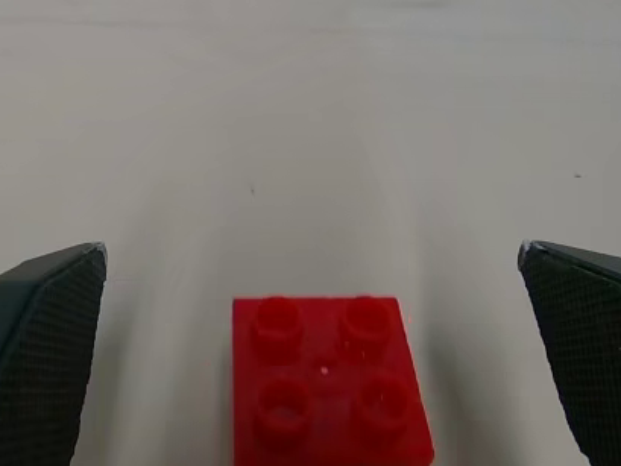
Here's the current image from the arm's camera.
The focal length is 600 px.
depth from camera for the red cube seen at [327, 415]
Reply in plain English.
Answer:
Its depth is about 8.8 cm.
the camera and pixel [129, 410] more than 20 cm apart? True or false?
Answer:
false
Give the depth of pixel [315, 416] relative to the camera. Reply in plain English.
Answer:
8.8 cm.
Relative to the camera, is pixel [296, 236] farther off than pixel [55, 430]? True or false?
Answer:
true
